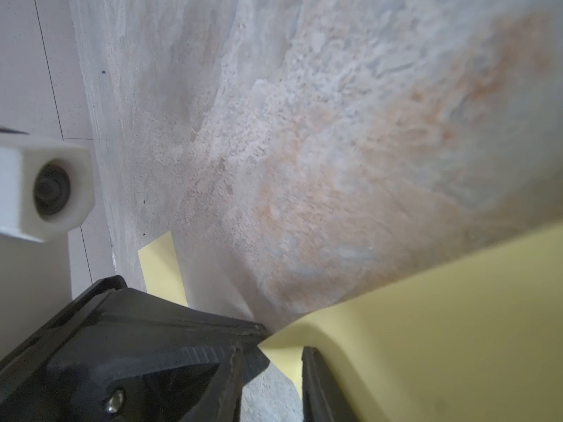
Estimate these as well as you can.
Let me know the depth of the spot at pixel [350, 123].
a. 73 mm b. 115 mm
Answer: a
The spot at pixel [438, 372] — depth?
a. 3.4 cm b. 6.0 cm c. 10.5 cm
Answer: b
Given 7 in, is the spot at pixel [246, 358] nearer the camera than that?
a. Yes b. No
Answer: a
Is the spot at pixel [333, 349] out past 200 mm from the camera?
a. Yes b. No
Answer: b
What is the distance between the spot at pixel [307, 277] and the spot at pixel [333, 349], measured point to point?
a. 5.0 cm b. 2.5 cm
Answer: b
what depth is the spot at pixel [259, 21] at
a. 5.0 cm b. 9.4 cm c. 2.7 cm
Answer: b
